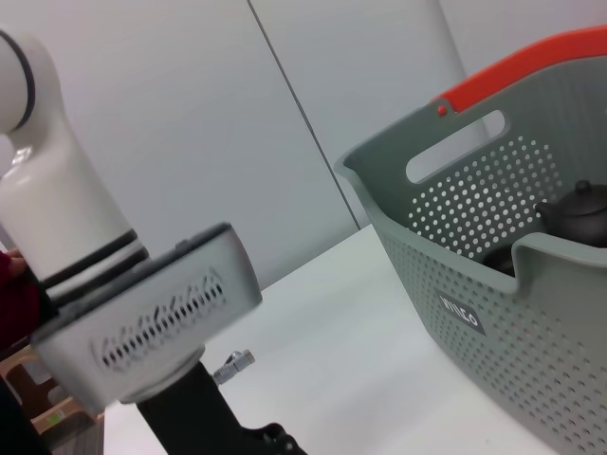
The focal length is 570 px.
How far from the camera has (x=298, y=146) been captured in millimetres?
803

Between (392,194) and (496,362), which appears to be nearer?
(496,362)

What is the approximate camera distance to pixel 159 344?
295mm

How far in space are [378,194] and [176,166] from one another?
1.146 feet

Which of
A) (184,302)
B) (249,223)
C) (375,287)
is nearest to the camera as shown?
(184,302)

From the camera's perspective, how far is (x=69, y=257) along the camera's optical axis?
1.015ft

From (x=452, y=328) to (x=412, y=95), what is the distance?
0.482 metres

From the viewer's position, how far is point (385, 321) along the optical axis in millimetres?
603

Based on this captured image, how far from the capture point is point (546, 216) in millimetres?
557

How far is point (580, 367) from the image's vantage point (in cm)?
28.1

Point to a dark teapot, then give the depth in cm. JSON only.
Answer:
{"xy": [580, 216], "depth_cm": 52.2}

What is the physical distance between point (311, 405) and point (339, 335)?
101 mm

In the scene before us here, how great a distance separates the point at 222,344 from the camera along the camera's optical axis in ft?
2.417

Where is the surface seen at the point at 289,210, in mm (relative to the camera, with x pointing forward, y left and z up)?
(828, 28, 29)

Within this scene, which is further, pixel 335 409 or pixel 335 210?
pixel 335 210

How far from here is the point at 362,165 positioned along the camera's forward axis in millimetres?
509

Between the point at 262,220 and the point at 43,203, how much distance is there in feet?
1.709

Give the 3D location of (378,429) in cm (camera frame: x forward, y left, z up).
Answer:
(47.3, -5.7, -16.3)
